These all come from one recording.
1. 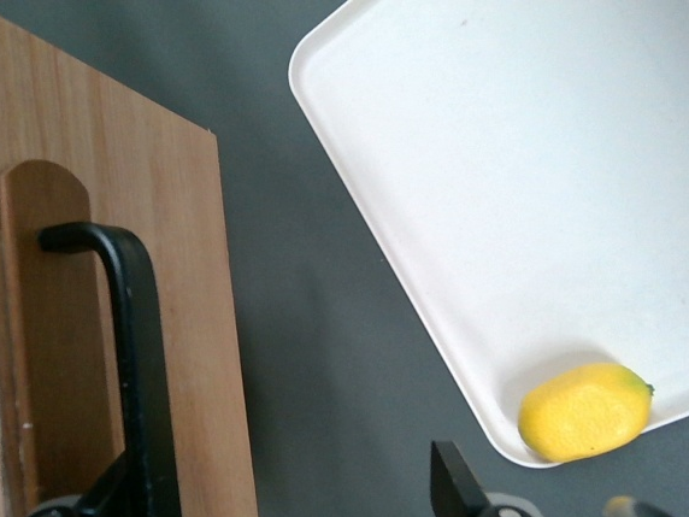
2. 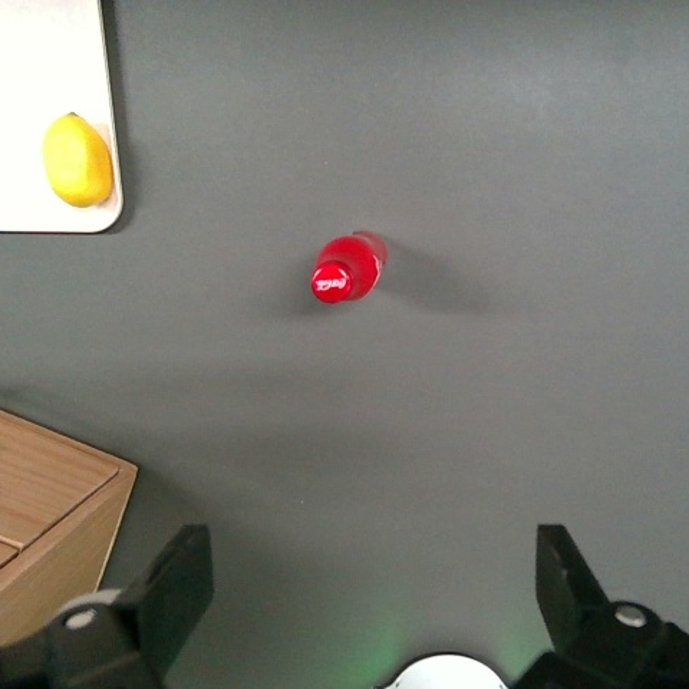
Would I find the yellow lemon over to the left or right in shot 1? right
